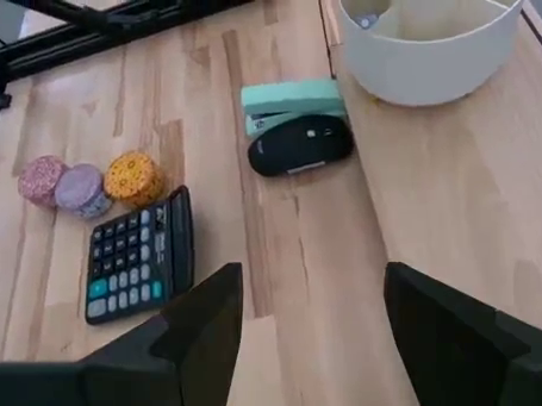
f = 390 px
Would the gripper be described as being to the right of the purple patterned tin @ (81, 197)? Return a boolean.
=> True
For the white round divided container @ (433, 48) to end up at the purple patterned tin @ (81, 197), does it shift right or left?
=> Left.
The purple patterned tin @ (81, 197) is the goal: which vertical direction on screen gets the white round divided container @ (433, 48) there?
=> Down.
From where the camera sits, is the white round divided container @ (433, 48) farther or closer than the purple patterned tin @ (81, 197)?
=> Closer.
